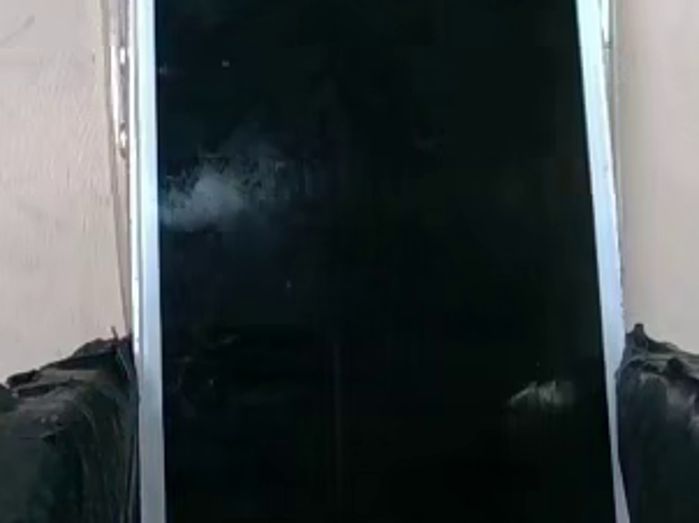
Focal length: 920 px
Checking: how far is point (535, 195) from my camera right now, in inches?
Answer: 4.2
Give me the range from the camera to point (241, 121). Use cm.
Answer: 10.4
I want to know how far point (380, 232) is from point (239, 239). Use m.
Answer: 0.016
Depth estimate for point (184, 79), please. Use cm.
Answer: 10.3
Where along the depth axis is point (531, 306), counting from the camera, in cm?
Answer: 10.4
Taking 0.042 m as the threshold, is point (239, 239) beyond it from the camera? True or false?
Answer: True
